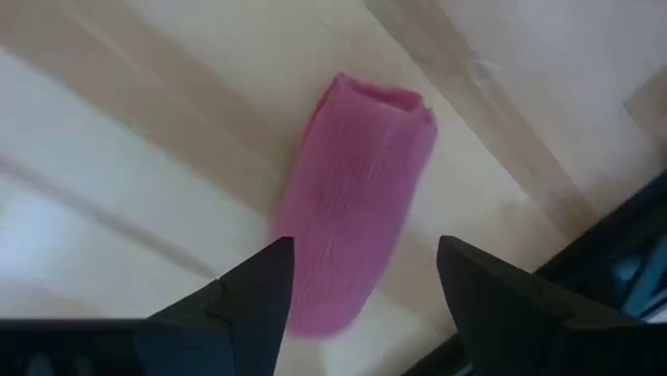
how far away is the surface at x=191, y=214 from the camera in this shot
6.0 inches
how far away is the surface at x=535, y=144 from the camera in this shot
6.4 inches
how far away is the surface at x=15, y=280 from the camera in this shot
6.1 inches
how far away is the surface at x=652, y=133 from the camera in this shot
6.6 inches
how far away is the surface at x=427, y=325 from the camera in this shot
8.4 inches
